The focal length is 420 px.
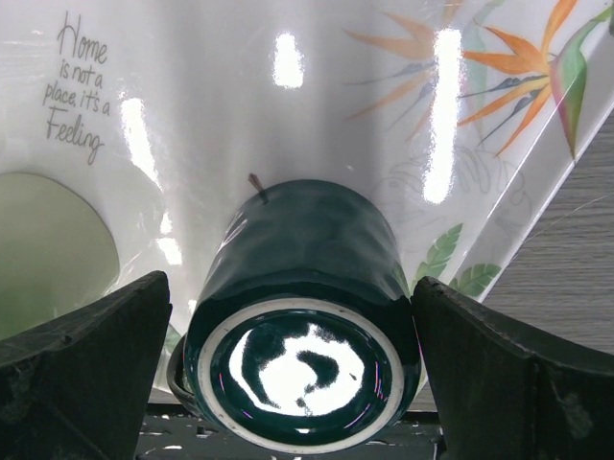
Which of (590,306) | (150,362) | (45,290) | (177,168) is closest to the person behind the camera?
(150,362)

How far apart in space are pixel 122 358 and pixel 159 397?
0.19 m

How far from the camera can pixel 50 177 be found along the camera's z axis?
0.669 ft

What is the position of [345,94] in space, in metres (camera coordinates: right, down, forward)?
(0.017, -0.059, 0.181)

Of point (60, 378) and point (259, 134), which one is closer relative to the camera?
point (60, 378)

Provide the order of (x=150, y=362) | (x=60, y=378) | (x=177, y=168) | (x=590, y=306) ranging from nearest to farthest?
(x=60, y=378)
(x=150, y=362)
(x=177, y=168)
(x=590, y=306)

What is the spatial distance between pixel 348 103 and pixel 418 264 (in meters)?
0.09

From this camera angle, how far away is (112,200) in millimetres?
207

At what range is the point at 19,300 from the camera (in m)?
0.16

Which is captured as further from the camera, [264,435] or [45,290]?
[45,290]

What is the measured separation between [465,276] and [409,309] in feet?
0.28

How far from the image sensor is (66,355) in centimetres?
8.2

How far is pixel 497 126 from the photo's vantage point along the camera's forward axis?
0.18 m

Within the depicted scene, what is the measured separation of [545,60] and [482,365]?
0.459 ft

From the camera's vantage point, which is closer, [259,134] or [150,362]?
[150,362]

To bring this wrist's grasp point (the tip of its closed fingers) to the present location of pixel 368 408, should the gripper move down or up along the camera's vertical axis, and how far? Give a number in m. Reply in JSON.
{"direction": "down", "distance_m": 0.040}

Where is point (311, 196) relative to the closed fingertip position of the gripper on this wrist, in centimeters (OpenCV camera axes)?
(0.8, -3.4, 3.4)

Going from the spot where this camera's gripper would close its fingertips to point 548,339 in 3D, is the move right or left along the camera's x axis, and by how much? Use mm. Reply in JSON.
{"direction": "right", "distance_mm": 58}

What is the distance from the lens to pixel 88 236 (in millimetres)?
200

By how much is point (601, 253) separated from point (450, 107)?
110mm

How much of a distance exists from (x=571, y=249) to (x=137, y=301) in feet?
0.67

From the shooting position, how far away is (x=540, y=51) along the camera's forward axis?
171 millimetres

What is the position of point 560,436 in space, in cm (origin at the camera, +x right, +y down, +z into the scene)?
(4.1, 3.3, 6.7)

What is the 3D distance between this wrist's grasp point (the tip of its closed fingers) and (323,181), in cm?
6.6

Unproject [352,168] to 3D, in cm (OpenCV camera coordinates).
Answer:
(2.1, -2.9, 19.4)

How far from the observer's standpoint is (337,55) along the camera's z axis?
0.17 meters

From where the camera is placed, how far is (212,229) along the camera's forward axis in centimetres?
21.1
